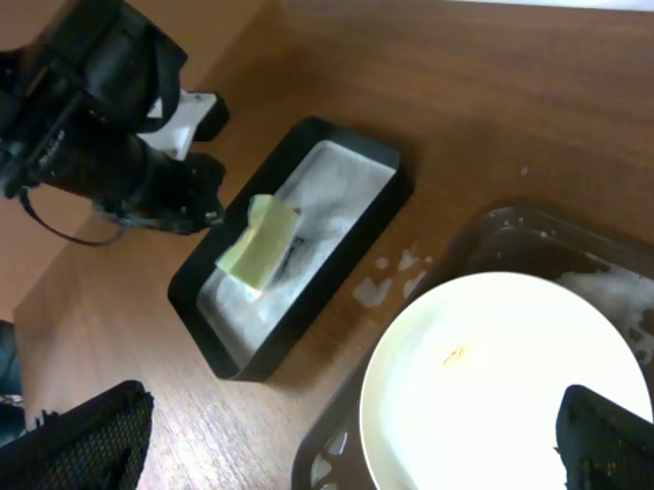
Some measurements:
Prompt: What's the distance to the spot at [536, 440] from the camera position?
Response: 10.7 inches.

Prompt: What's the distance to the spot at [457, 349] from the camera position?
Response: 13.0 inches.

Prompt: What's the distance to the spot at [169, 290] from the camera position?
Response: 20.7 inches.

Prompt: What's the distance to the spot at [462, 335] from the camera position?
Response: 13.0 inches.

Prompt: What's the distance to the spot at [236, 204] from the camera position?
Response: 21.1 inches.

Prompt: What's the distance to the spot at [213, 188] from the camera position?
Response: 14.7 inches.

